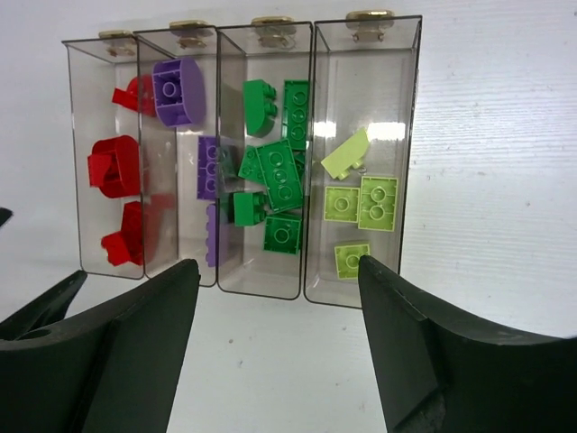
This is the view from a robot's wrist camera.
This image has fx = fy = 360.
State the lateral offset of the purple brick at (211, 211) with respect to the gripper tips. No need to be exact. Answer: left: 70 mm
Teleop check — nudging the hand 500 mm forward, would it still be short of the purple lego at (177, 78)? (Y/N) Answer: N
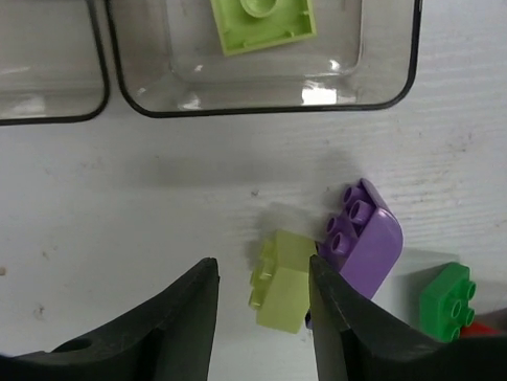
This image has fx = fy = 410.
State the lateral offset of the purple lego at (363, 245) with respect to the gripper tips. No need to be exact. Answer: right: 39 mm
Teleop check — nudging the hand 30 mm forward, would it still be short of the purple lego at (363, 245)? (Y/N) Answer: N
